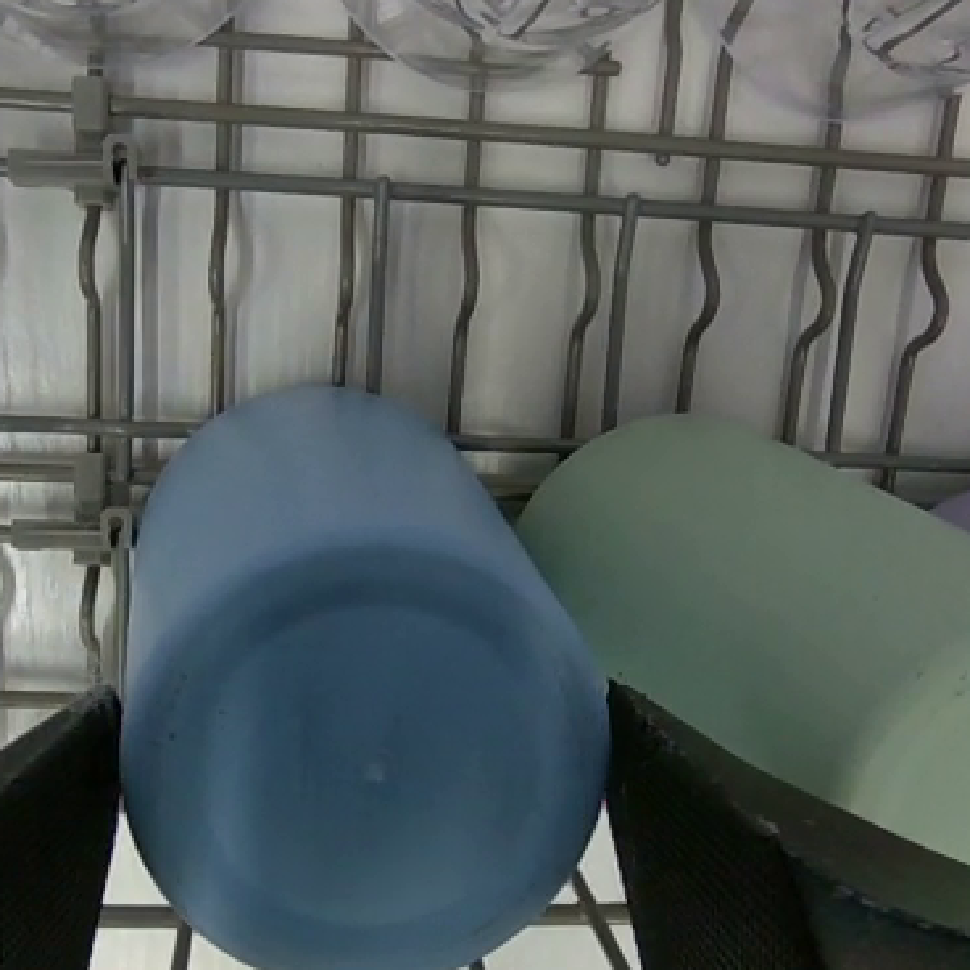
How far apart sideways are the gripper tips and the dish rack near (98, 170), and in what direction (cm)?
5.9 cm to the left to line up with the dish rack near (98, 170).

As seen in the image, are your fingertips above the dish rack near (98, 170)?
No.

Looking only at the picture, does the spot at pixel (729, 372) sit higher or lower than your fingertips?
The spot at pixel (729, 372) is higher in the picture.

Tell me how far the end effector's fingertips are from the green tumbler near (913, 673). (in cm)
The green tumbler near (913, 673) is 7.3 cm away.

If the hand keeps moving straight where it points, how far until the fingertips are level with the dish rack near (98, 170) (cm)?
Something like 13.8 cm.

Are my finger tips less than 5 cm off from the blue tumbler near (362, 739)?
yes

